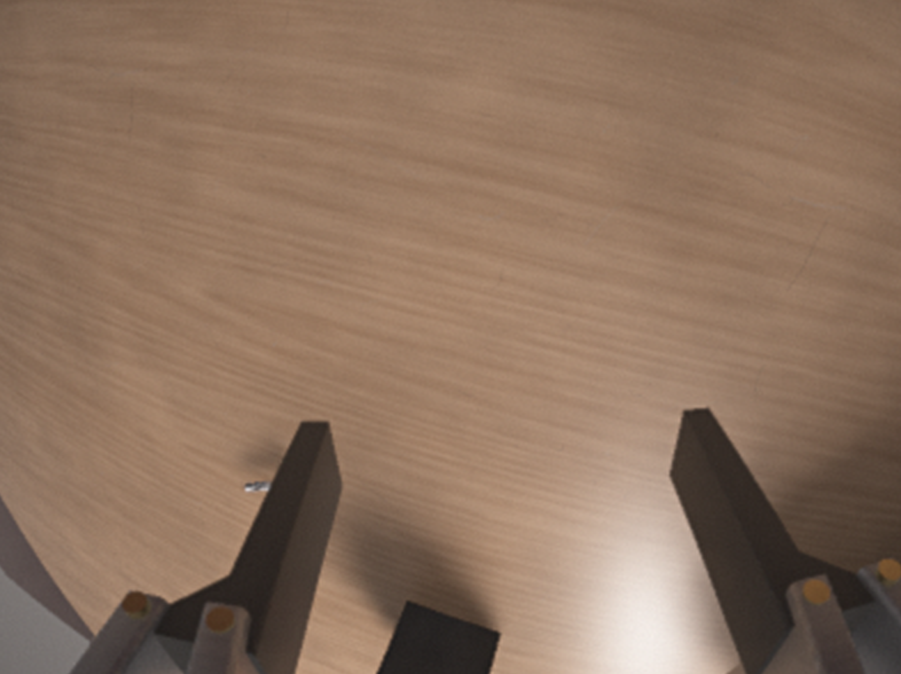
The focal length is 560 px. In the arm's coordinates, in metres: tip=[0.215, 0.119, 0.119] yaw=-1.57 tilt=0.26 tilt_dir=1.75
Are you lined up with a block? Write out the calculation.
Block: at (434, 672)
Where the gripper would land: (535, 360)
Gap right in the image ≈ -0.031 m
Gap up in the image ≈ -0.144 m
Image right, in the arm's axes = (cos(yaw), sin(yaw)) = (cos(-1.57), sin(-1.57)) = (0.001, -1.000)
Image up, in the arm's axes = (-sin(yaw), cos(yaw)) = (1.000, 0.001)
Move = gap right · image right + gap up · image up = -0.031 · (0.001, -1.000) + (-0.144) · (1.000, 0.001) = (-0.144, 0.031) m
New position = tip + move = (0.215, 0.119) + (-0.144, 0.031) = (0.071, 0.150) m
Distance to move = √((-0.144)² + 0.031²) = 0.147 m
Lined up (within 0.02 m)? 0.147 ≥ 0.02, so no
